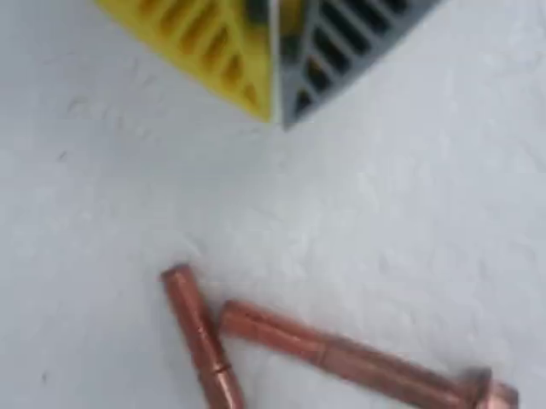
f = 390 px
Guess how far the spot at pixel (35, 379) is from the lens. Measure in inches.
About 6.3 in.
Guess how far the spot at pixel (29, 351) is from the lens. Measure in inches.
About 6.4 in.
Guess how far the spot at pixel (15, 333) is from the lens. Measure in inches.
About 6.4 in.
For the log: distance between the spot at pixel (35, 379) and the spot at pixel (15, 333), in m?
About 0.021 m.
